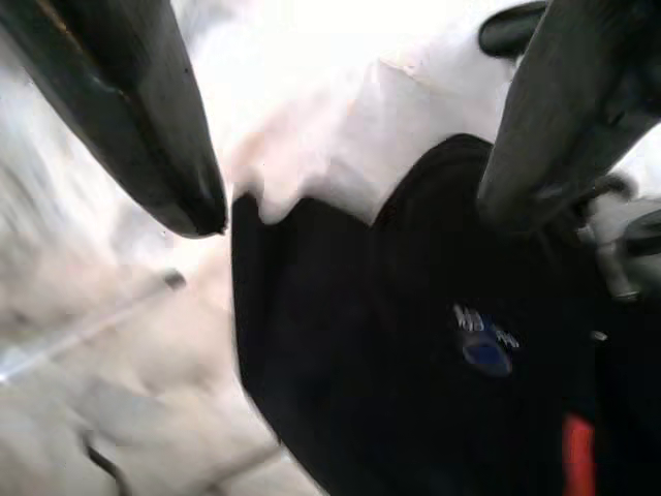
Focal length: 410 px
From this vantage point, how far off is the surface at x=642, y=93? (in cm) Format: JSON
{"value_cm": 9.2}
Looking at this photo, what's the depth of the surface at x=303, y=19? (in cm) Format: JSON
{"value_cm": 70.7}
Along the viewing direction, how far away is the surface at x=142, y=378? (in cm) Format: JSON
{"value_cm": 98.9}
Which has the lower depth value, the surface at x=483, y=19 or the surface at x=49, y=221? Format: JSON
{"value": "surface at x=483, y=19"}
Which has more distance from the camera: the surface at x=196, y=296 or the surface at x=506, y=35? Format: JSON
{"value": "surface at x=196, y=296"}
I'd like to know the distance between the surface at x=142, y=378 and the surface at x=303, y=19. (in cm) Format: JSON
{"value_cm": 86.0}
